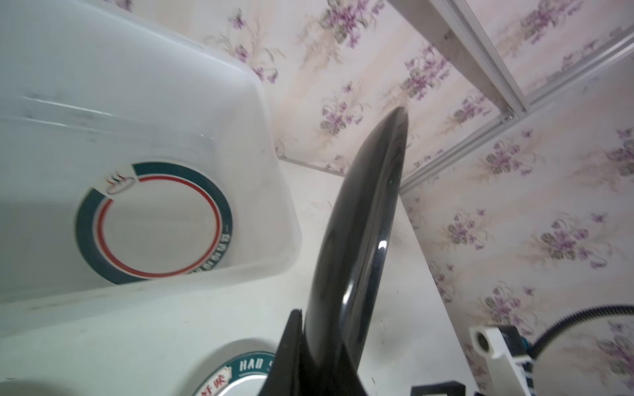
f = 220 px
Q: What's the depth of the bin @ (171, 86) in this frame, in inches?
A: 13.0 in
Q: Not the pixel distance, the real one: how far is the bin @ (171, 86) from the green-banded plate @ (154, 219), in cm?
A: 18.6 cm
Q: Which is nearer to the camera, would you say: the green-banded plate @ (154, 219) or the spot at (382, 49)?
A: the green-banded plate @ (154, 219)
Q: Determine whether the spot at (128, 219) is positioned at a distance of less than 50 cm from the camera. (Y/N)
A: Y
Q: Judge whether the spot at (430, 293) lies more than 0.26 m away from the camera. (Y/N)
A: Y
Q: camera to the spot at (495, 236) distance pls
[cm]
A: 63.0 cm
